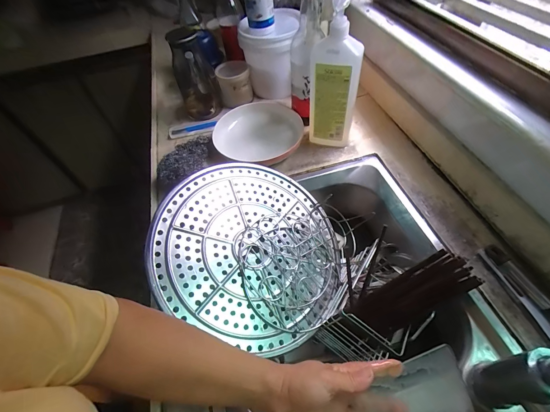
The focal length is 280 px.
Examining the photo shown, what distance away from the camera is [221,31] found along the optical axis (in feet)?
2.281

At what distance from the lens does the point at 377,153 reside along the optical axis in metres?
0.591

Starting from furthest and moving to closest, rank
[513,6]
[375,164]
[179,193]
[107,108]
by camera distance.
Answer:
[107,108]
[513,6]
[375,164]
[179,193]

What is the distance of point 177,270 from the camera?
414mm

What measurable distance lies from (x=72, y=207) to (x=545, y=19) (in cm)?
215.1

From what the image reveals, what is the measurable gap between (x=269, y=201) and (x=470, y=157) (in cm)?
35.6

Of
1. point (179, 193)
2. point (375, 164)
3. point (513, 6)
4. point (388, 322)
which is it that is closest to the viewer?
point (388, 322)

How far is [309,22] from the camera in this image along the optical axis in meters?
0.546

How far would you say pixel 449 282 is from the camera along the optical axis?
362mm

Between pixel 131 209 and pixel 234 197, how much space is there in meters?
1.317

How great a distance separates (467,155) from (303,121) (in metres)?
0.328

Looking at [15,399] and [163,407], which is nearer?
[15,399]

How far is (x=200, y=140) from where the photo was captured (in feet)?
2.018

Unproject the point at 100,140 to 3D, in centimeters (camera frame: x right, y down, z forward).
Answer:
(-95.9, -35.9, 152.2)

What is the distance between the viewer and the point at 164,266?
41.2 centimetres

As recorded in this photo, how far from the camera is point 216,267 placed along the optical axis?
0.438m

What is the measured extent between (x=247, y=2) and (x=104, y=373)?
66.6cm

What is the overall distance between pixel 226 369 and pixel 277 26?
2.292ft

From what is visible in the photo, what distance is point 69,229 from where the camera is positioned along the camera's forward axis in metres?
1.509

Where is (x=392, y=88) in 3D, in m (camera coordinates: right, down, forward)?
(0.265, -0.267, 0.626)

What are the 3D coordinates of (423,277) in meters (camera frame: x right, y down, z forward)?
(0.206, 0.099, 0.384)

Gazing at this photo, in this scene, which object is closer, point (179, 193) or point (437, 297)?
point (437, 297)

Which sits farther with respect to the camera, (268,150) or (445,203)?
(268,150)
